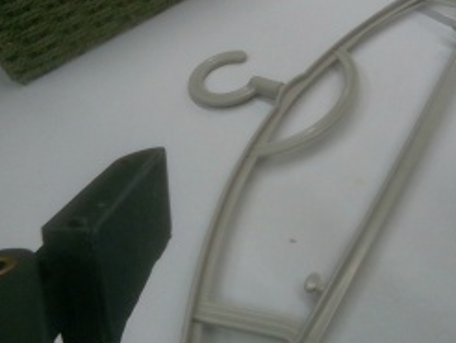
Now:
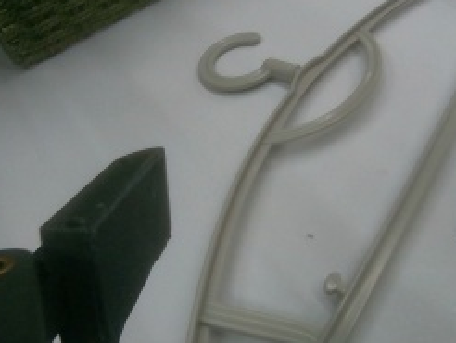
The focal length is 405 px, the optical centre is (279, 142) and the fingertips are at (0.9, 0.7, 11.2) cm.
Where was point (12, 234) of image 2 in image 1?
[12, 237]
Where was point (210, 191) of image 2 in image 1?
[201, 201]
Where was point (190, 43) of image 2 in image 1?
[180, 60]
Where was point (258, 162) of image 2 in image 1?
[245, 173]
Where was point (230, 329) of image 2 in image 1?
[221, 325]
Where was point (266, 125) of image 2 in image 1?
[252, 138]
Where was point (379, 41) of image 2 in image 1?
[356, 60]
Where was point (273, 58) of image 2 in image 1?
[258, 76]
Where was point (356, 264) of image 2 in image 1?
[334, 265]
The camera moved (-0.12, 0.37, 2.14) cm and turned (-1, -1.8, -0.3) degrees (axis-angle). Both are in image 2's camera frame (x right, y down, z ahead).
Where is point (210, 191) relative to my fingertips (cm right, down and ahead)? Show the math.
Match in image 1: (201, 201)
Lens distortion: small
With the camera's turn undone = (201, 201) rotated by (1, 1.8, 0.3) degrees = (214, 193)
Disparity in x = 214 − 210 = 4 px, too small to triangulate
Depth by eye ≈ 23.1 cm
Right of the camera = (x − centre x) × depth / focal length = (210 − 279) × 23.1 / 405 = -3.9 cm
Down from the camera = (y − centre y) × depth / focal length = (191 − 142) × 23.1 / 405 = 2.8 cm
From the fingertips = (right, down, depth) − fingertips = (-3.9, 2.8, 23.1) − (0.9, 0.7, 11.2) = (-4.8, 2.1, 11.9) cm
Between the fingers? no
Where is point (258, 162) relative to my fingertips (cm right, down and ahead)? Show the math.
Match in image 1: (245, 173)
Lens distortion: small
With the camera's turn undone = (245, 173) rotated by (1, 1.8, 0.3) degrees = (258, 166)
Disparity in y = 166 − 162 = 4 px, too small to triangulate
Depth by eye ≈ 23.4 cm
Right of the camera = (x − centre x) × depth / focal length = (258 − 279) × 23.4 / 405 = -1.2 cm
Down from the camera = (y − centre y) × depth / focal length = (162 − 142) × 23.4 / 405 = 1.2 cm
From the fingertips = (right, down, depth) − fingertips = (-1.2, 1.2, 23.4) − (0.9, 0.7, 11.2) = (-2.1, 0.5, 12.2) cm
Between the fingers? no
